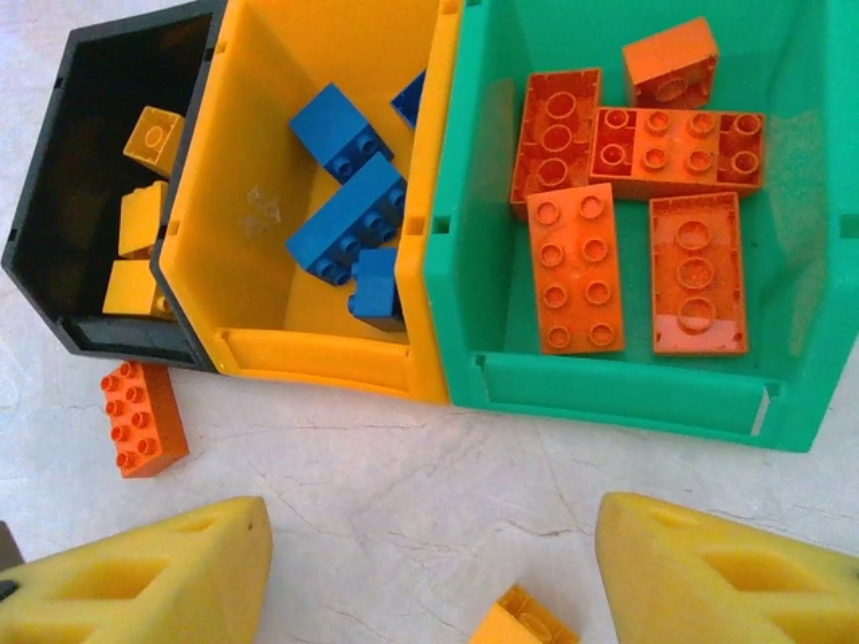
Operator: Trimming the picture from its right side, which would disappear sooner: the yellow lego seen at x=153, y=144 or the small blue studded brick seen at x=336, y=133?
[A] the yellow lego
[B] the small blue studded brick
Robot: [B]
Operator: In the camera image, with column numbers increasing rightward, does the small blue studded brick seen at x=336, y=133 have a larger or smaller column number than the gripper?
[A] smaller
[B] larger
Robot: [A]
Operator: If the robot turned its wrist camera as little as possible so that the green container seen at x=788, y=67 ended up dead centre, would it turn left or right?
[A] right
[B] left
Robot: [A]
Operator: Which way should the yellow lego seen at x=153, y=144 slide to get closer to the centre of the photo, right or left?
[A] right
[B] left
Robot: [A]
